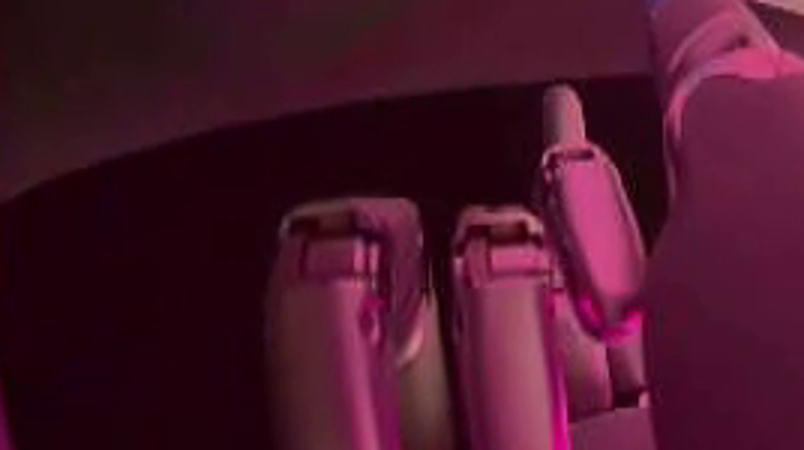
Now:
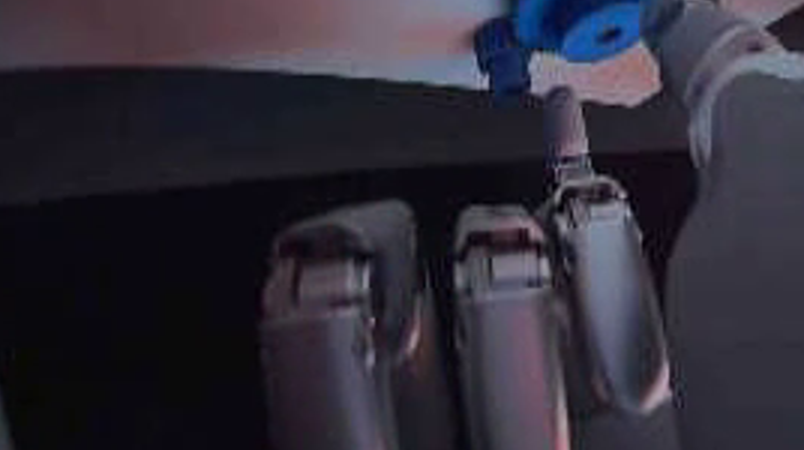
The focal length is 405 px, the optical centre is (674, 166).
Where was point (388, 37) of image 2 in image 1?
out of view
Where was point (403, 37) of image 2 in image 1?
out of view
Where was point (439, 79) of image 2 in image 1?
out of view
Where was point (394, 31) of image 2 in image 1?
out of view
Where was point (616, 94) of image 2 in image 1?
out of view
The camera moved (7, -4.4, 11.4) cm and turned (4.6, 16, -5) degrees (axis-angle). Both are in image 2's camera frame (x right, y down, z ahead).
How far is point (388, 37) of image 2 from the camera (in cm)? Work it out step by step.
Same point in image 1: out of view, so can't triangulate
Depth ~ 11.7 cm
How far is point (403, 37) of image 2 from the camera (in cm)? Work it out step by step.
Same point in image 1: out of view, so can't triangulate
Depth ~ 12.1 cm
